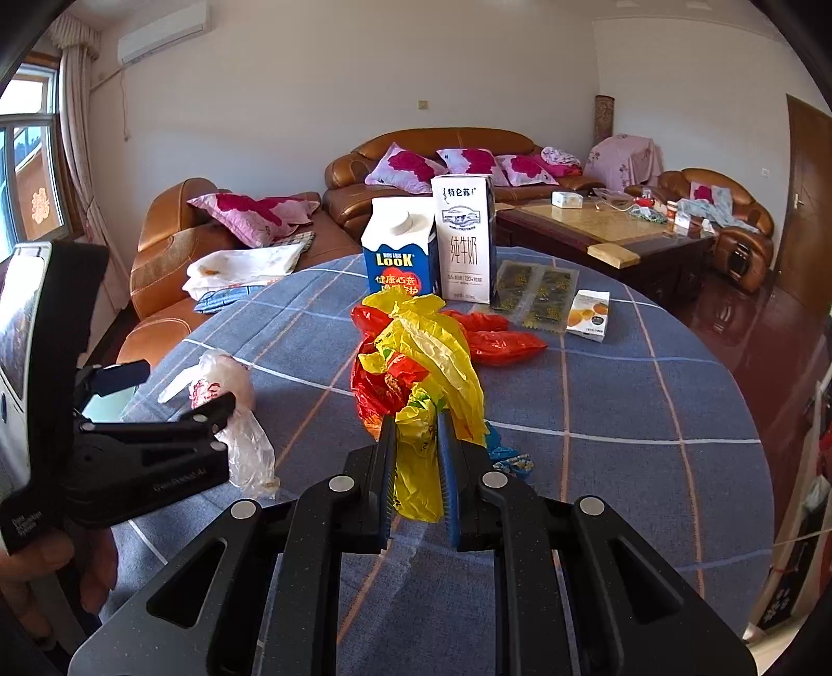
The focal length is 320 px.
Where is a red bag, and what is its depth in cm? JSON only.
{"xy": [495, 348], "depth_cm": 23.0}
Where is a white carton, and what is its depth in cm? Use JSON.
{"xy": [466, 217], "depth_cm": 28.3}
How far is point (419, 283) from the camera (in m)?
0.320
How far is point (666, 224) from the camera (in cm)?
119.8
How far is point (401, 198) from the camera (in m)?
0.300
